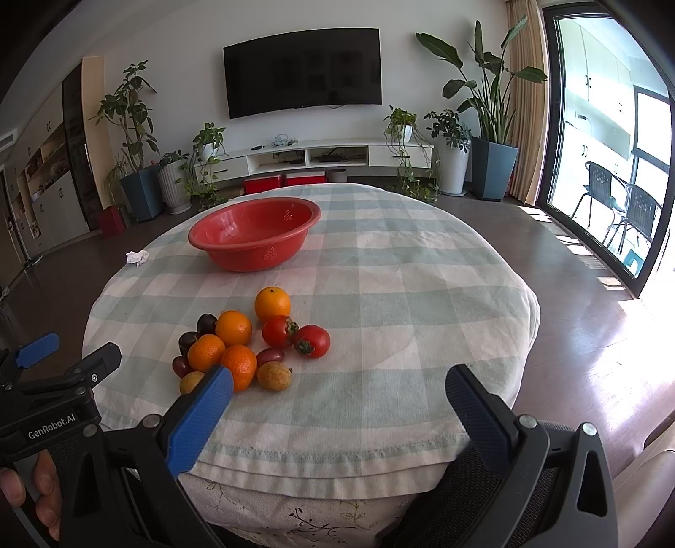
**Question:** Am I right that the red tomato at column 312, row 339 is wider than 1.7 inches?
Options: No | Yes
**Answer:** No

